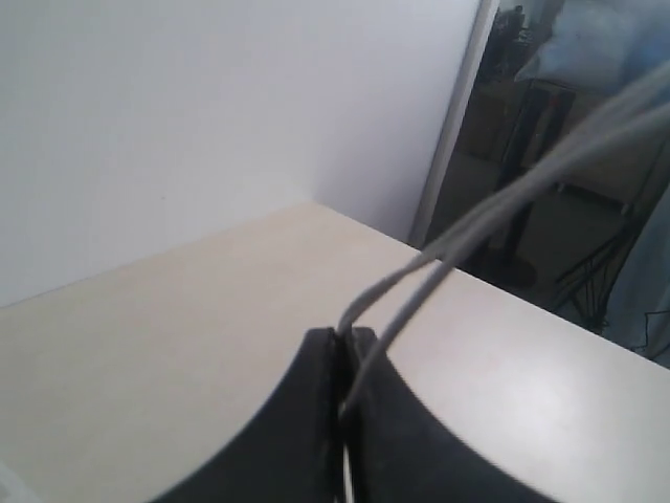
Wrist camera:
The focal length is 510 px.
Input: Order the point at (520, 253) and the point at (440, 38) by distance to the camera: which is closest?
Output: the point at (440, 38)
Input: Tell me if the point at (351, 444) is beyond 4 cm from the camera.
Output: yes
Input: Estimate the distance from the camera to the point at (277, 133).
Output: about 77.5 cm
